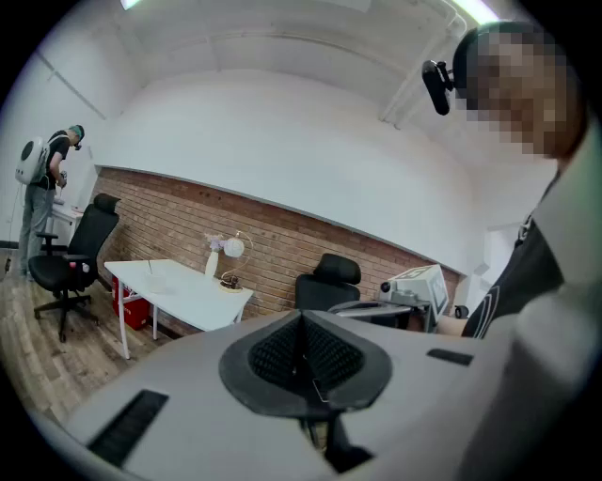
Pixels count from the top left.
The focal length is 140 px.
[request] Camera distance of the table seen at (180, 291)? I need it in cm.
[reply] 60.4 cm
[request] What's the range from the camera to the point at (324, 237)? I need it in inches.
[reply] 45.6 in
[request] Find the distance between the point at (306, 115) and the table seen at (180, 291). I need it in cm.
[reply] 168.3 cm
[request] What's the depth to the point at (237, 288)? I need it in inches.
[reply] 35.7 in
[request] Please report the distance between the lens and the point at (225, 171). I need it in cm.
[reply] 95.7 cm
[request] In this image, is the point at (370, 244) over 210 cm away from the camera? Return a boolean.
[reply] false
